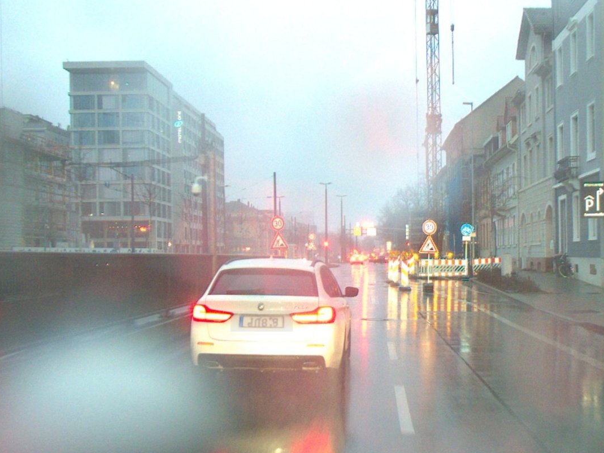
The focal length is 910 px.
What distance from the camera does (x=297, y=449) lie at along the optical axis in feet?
30.8

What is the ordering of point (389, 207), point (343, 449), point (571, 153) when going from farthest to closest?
point (571, 153), point (389, 207), point (343, 449)

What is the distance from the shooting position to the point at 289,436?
30.9ft

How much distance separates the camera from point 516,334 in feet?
156

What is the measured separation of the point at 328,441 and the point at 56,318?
3.07 m

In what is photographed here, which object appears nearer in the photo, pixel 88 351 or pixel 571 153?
pixel 88 351

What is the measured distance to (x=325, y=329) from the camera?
9.61 m

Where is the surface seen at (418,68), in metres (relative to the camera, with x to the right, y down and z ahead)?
(5.00, -6.47, 39.10)

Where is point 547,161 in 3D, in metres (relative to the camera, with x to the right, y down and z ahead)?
(14.33, -3.64, 52.40)

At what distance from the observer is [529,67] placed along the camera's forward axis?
57303 mm

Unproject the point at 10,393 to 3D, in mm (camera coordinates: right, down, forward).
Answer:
(-2470, 1363, 7951)

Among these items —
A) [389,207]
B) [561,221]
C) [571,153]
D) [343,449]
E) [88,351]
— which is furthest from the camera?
[561,221]

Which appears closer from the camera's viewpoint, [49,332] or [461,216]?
[49,332]

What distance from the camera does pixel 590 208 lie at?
38060 mm

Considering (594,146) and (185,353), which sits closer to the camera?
(185,353)

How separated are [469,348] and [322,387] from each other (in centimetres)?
3998

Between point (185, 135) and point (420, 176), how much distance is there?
130 feet

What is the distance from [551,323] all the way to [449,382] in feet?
26.3

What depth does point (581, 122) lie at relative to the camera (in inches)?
1691

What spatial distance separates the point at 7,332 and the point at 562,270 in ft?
129

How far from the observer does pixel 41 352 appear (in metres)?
9.39

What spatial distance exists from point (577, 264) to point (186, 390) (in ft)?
124

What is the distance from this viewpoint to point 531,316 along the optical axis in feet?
156
